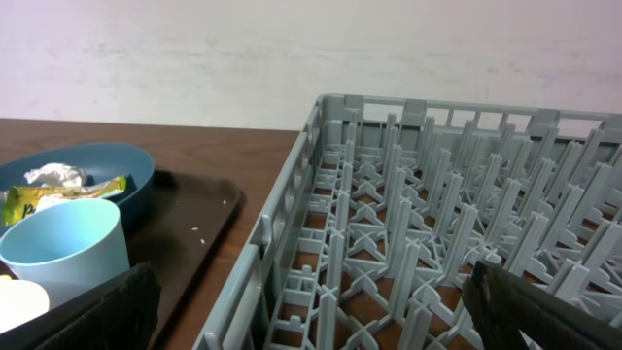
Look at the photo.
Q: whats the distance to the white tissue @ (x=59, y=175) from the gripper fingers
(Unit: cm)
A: approx. 43.0 centimeters
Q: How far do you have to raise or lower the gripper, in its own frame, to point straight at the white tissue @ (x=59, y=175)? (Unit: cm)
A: down: 9.3 centimeters
